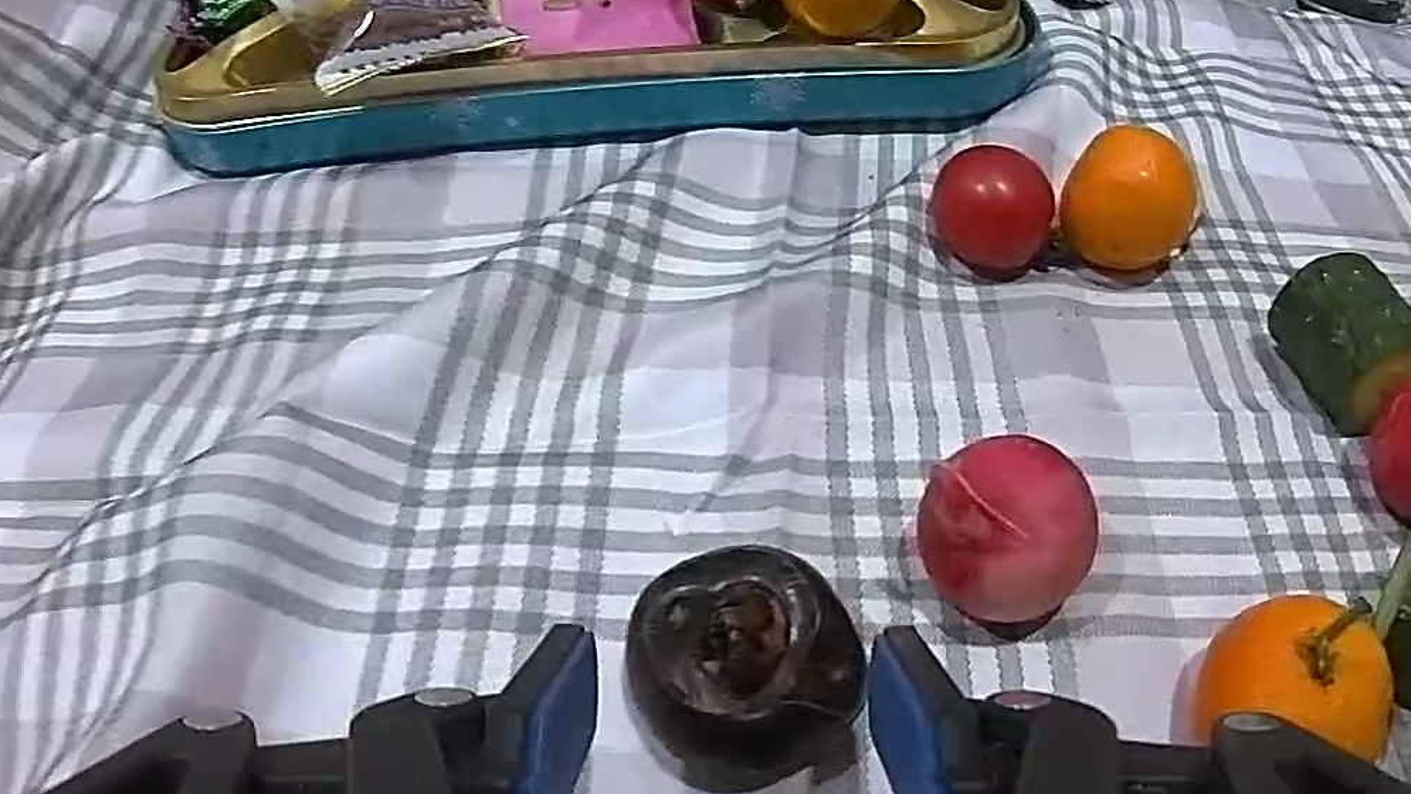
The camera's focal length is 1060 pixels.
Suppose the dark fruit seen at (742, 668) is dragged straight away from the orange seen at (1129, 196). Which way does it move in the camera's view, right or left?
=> left
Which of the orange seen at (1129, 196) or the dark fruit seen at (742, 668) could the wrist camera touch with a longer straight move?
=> the orange
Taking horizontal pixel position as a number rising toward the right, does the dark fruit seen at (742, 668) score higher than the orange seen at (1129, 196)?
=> no
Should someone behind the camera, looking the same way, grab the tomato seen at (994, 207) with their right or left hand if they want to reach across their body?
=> left
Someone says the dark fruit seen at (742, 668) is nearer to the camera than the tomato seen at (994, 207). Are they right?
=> yes
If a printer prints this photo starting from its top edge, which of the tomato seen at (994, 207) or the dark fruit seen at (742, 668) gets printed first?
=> the tomato
